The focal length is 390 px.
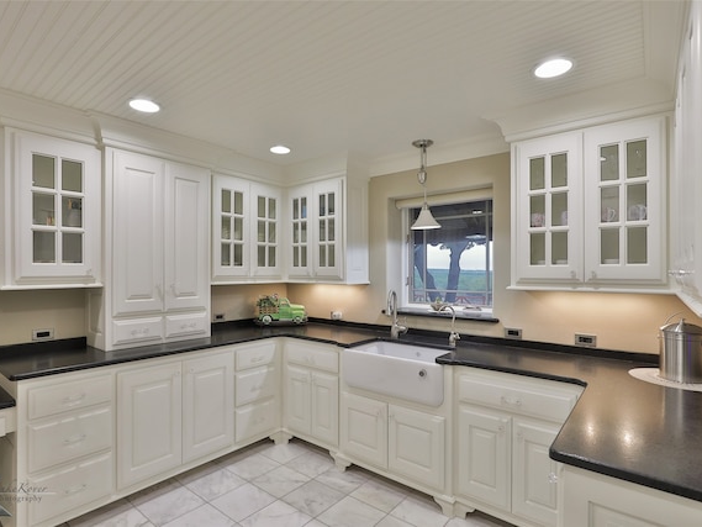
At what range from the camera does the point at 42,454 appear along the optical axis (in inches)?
81.4

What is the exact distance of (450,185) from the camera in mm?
3141

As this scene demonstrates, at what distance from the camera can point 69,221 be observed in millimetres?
2464

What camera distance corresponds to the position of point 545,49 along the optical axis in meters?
1.78

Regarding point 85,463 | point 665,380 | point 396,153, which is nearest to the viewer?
point 665,380

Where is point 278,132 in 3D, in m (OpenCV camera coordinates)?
(-0.54, -0.97, 2.87)

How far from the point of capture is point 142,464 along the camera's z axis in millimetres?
2484

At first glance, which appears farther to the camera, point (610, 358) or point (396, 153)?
point (396, 153)

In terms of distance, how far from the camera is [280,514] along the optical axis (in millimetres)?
2359

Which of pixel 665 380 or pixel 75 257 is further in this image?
pixel 75 257

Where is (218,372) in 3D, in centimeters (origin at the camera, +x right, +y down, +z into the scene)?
(-100, 82, 292)

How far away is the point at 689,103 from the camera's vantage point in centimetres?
137

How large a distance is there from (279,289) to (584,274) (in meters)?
2.88

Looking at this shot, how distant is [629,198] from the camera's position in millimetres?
2137

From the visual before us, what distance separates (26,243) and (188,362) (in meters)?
1.21

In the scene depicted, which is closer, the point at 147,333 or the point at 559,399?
the point at 559,399

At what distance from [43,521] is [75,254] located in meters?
1.50

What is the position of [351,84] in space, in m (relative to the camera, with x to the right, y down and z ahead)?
(0.00, -0.97, 2.10)

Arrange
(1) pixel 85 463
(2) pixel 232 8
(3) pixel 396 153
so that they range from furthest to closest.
(3) pixel 396 153
(1) pixel 85 463
(2) pixel 232 8

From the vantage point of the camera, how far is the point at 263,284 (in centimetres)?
401

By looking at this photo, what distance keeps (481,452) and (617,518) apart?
50.9 inches

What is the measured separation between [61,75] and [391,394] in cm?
265

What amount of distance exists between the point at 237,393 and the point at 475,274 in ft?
7.06
